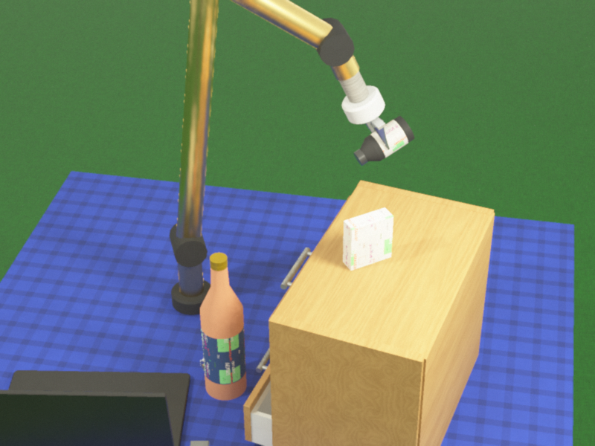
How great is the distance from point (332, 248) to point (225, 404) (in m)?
0.39

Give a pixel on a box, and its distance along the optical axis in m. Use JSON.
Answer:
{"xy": [367, 238], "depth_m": 1.867}

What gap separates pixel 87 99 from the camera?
433.2 cm

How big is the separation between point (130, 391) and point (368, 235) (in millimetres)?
572

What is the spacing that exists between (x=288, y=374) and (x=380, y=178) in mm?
2111

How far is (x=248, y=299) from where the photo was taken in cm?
235.0

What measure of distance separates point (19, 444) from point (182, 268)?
48.8 centimetres

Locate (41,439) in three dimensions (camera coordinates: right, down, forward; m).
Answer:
(-0.428, 0.362, 1.934)

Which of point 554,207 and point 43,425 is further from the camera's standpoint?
point 554,207

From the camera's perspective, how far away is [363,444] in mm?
1863

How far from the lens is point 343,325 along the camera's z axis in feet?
5.84

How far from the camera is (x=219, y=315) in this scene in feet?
6.58

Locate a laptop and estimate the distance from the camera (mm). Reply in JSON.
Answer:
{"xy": [93, 409], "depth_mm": 1864}

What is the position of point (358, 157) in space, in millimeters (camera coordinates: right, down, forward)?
(116, -124, 2209)

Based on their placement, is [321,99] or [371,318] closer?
[371,318]

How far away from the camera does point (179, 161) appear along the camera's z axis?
3987 millimetres

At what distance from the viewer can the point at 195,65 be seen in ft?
6.59

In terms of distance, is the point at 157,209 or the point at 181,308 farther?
the point at 157,209

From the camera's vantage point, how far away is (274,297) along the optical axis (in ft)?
7.72
